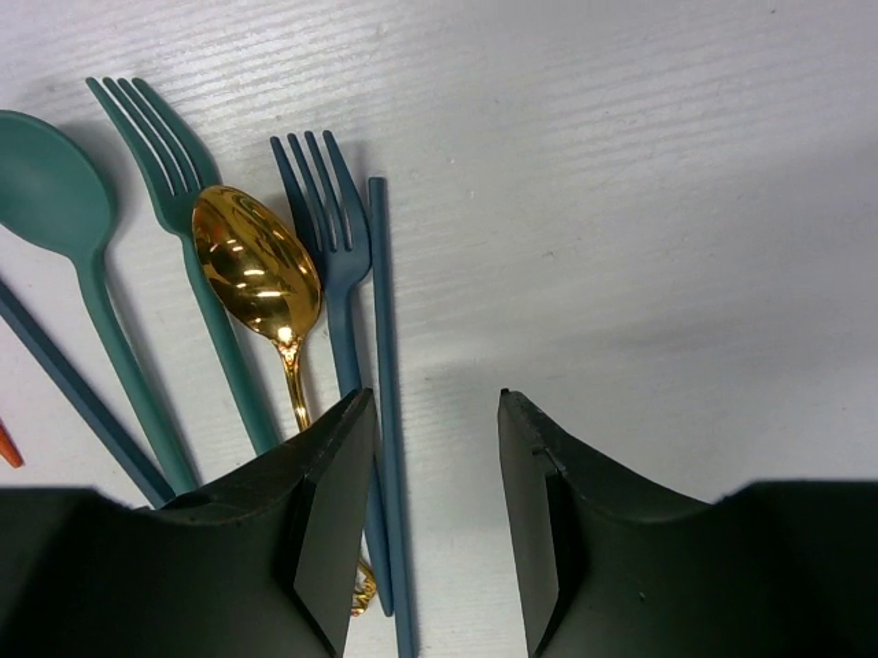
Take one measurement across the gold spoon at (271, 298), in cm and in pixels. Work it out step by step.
Physical span ~ 2.8 cm
Opposite edges: (237, 319), (317, 271)
Apparent span = sqrt((317 - 237)**2 + (319 - 271)**2) = 93 px
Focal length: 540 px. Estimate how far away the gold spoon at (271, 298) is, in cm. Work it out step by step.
Distance = focal length * physical span / apparent span = 540 * 2.8 / 93 = 16.3 cm
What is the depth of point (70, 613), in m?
0.033
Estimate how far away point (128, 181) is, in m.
0.167
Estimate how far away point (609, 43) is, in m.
0.141
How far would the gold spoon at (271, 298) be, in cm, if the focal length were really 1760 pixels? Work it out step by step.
Distance = focal length * physical span / apparent span = 1760 * 2.8 / 93 = 53.0 cm
